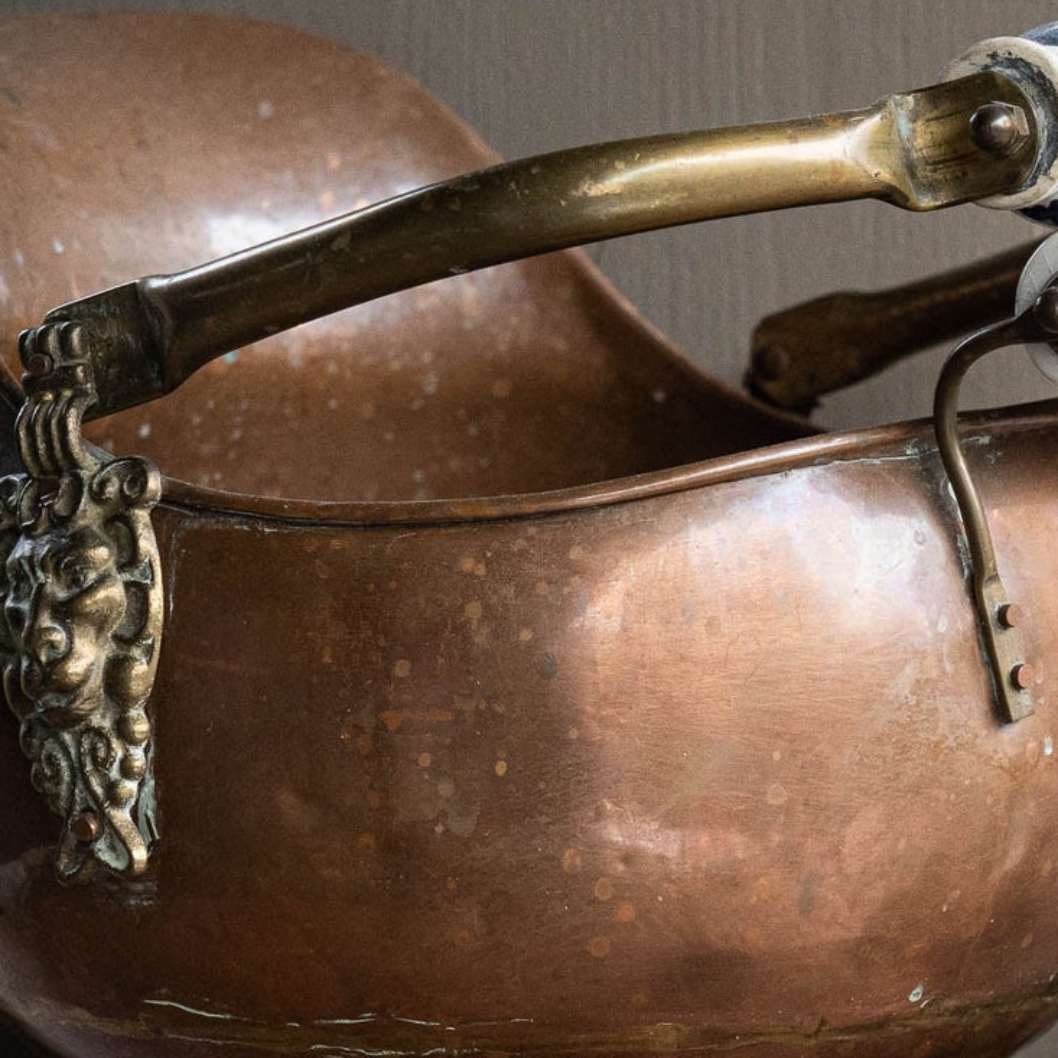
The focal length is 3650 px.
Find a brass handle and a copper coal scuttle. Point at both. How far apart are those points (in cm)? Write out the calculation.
Brass handle: pixel (549, 218), depth ≈ 53.9 cm
Copper coal scuttle: pixel (534, 681), depth ≈ 54.9 cm
Gap in the image plane ≈ 6.9 cm
Depth gap = 54.9 − 53.9 = 1.0 cm
Total distance = √(gap in the image plane² + depth gap²) = √(6.9² + 1.0²) = 7.0 cm
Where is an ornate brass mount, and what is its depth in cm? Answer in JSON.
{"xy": [80, 612], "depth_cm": 55.8}
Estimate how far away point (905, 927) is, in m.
0.567
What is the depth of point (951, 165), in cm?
55.8
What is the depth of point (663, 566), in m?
0.554
